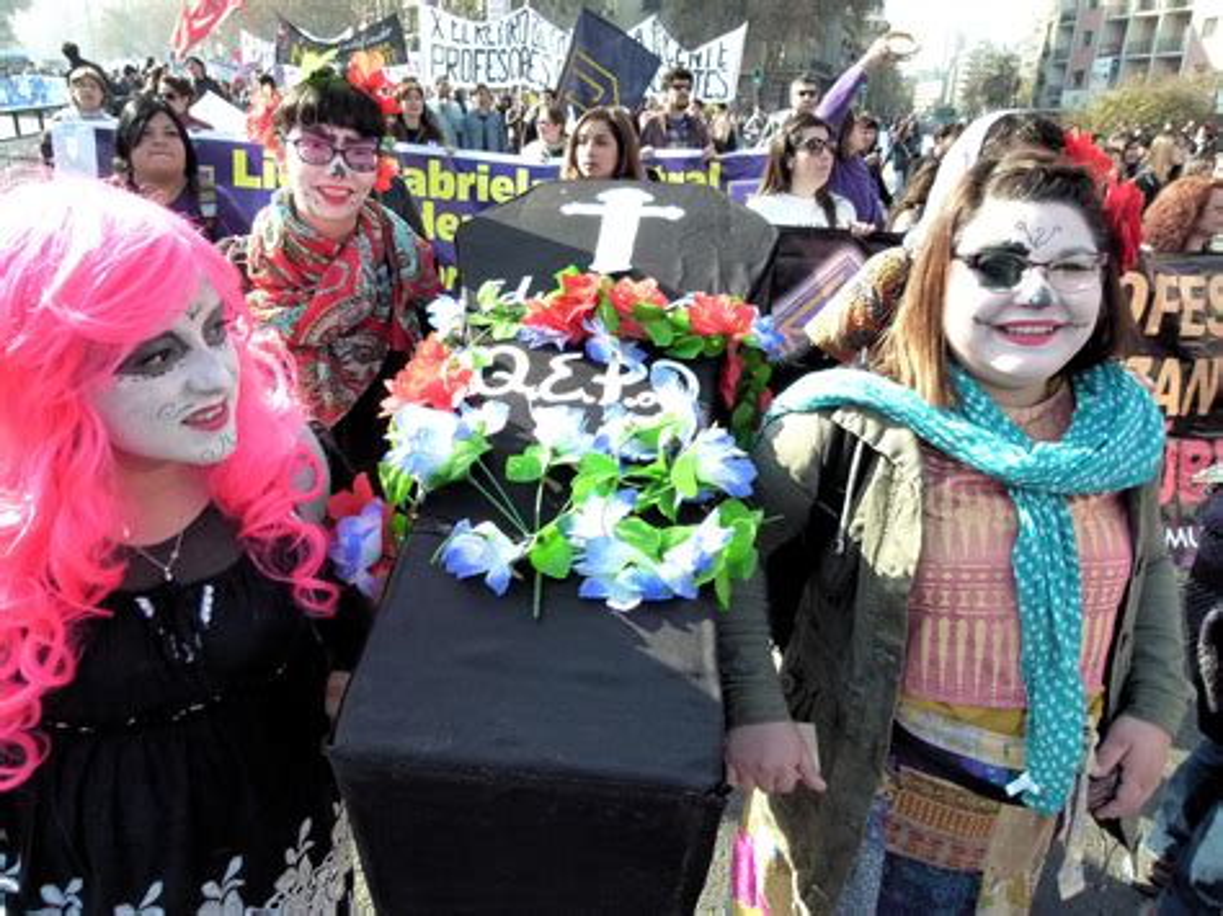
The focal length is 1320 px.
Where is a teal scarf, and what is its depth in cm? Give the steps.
Position in the image: (1041, 514)
Endpoints: (958, 370), (1061, 803)
Apparent span = √((1061 − 958)² + (803 − 370)²) = 445 px
Actual span ≈ 46.8 cm
Depth = focal length × actual span ÷ apparent span = 1320 × 46.8 ÷ 445 = 138.8 cm
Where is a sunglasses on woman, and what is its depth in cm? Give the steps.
Position in the image: (1020, 264)
Endpoints: (955, 259), (1097, 272)
Apparent span = √((1097 − 955)² + (272 − 259)²) = 143 px
Actual span ≈ 14.9 cm
Depth = focal length × actual span ÷ apparent span = 1320 × 14.9 ÷ 143 = 137.5 cm
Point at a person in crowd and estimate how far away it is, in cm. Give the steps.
Position in the image: (339, 264)
Endpoints: (318, 73), (359, 465)
Apparent span = √((359 − 318)² + (465 − 73)²) = 394 px
Actual span ≈ 65.5 cm
Depth = focal length × actual span ÷ apparent span = 1320 × 65.5 ÷ 394 = 219.4 cm
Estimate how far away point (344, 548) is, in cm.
140.3
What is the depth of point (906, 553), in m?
1.37
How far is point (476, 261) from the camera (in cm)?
170.6
